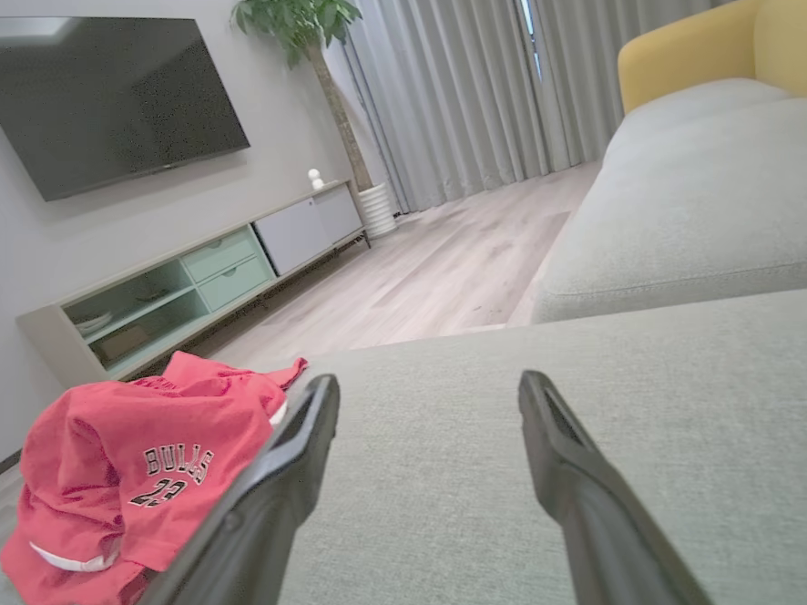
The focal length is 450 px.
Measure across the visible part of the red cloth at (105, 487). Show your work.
True span ≈ 27.3 cm
Endpoints: (21, 595), (206, 360)
Apparent span = √((206 - 21)² + (595 - 360)²) = 299 px
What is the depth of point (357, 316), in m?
1.932
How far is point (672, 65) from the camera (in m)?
2.177
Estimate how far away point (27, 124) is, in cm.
174.6
